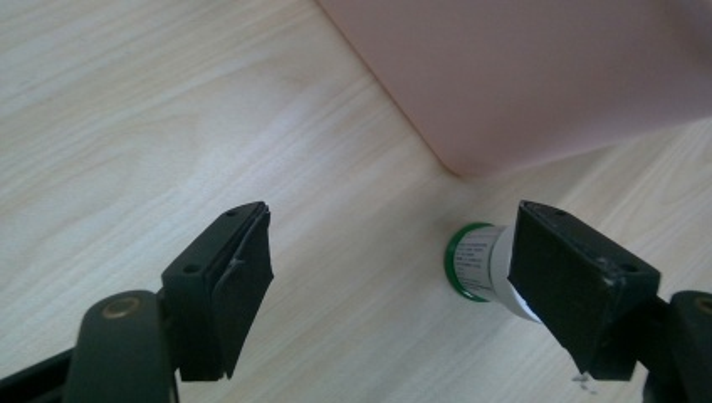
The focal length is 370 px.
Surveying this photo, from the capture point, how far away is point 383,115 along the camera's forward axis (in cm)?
18.3

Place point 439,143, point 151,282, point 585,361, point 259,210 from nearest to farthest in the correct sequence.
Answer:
point 585,361
point 259,210
point 151,282
point 439,143

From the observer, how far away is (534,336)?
7.38 inches

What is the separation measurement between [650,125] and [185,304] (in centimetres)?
11.9

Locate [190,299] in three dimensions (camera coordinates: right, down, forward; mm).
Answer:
(-30, 18, 66)

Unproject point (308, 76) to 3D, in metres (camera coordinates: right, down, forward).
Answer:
(-0.023, -0.061, 0.177)

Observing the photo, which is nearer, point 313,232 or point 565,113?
point 565,113

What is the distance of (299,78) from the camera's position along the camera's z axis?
176mm

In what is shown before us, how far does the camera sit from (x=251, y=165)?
167 millimetres

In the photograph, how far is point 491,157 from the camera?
15.4 cm

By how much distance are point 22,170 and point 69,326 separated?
66 millimetres

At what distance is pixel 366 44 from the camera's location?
16.7 centimetres

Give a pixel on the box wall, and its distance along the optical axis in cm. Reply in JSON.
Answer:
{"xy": [523, 76], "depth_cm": 11.2}

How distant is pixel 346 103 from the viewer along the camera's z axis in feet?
0.59

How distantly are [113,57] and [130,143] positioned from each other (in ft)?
0.13

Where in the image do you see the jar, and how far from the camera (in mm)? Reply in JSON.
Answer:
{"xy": [482, 262], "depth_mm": 150}

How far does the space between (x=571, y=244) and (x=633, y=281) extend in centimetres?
1.3

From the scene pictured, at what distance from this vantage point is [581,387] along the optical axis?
19.1 cm

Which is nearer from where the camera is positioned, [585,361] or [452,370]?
[585,361]
